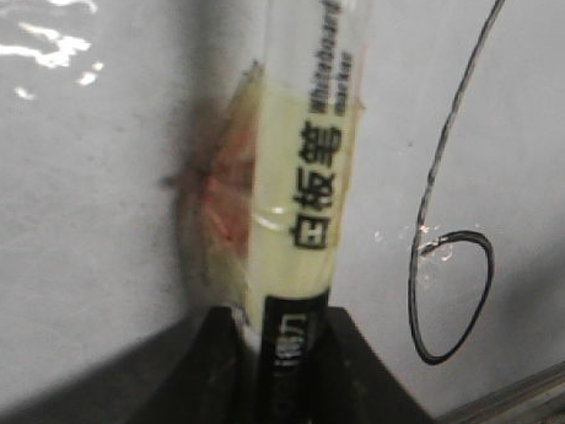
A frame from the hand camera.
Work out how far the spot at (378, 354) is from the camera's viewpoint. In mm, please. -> around 168 millimetres
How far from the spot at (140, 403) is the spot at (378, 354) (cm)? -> around 7.1 centimetres
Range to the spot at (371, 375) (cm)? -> around 8.9 centimetres
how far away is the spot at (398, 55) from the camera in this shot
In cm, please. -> around 13.0 centimetres
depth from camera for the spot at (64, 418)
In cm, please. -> around 11.2 centimetres
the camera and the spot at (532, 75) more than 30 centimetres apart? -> nope
